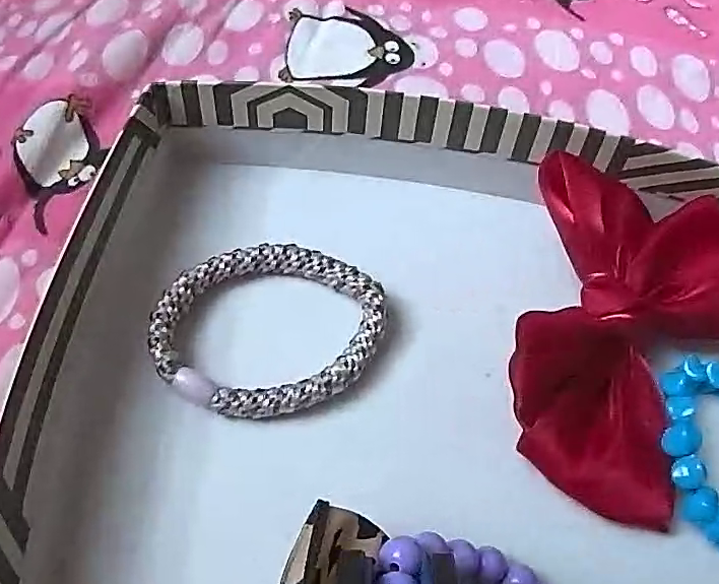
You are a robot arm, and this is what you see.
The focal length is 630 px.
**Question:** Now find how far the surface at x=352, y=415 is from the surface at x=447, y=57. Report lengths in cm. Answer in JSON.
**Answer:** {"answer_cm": 15.4}

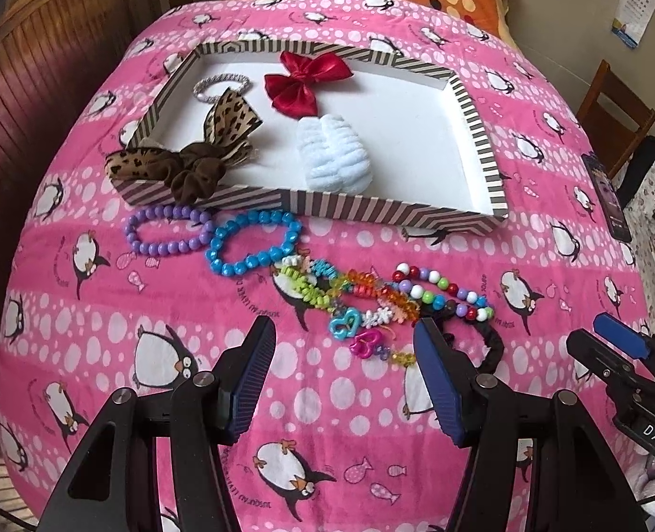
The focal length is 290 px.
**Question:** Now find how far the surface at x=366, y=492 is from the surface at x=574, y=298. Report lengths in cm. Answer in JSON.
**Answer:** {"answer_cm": 27.5}

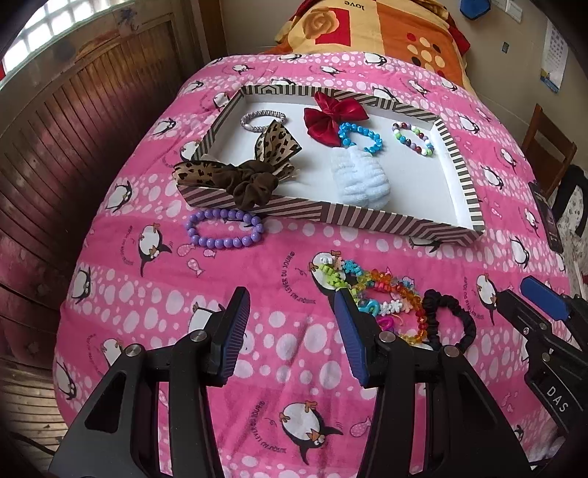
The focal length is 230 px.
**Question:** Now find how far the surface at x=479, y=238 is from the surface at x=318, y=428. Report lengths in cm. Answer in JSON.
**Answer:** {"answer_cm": 27.7}

